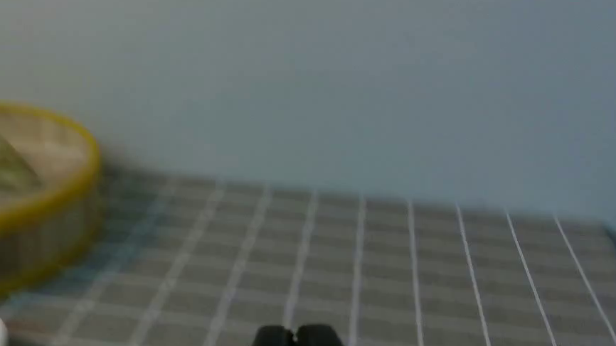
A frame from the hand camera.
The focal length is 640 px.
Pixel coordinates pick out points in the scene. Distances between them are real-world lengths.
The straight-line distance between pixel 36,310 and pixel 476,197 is 418 mm.
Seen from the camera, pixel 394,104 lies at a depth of 610 mm.
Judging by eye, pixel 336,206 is 645 mm from the camera.
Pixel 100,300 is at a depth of 460 mm.
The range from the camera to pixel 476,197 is 647 mm.
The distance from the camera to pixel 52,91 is 639 mm.
